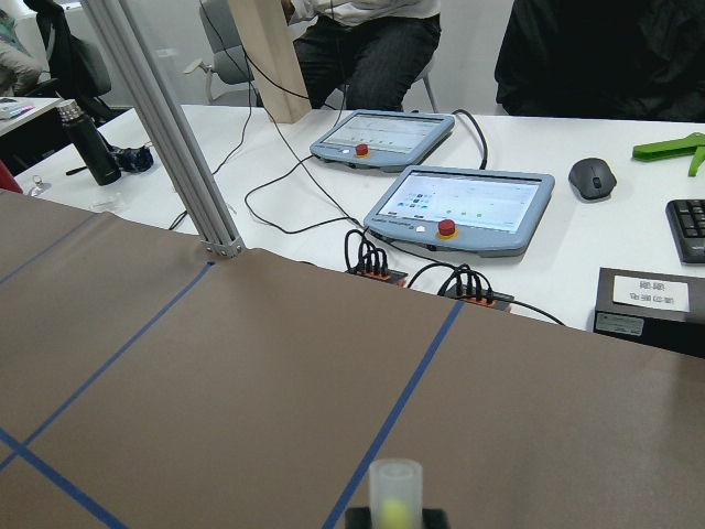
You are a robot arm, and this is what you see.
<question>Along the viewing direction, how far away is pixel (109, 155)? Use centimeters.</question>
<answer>Estimated at 139.9 cm.</answer>
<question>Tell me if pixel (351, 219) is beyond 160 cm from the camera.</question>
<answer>no</answer>
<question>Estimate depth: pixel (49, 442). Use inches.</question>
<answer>Looks like 23.9 in.</answer>
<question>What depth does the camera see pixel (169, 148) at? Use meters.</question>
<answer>Pixel (169, 148) sits about 0.703 m away.</answer>
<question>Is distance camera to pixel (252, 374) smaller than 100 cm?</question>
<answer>yes</answer>
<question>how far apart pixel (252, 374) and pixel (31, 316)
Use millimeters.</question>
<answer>Approximately 446 mm.</answer>
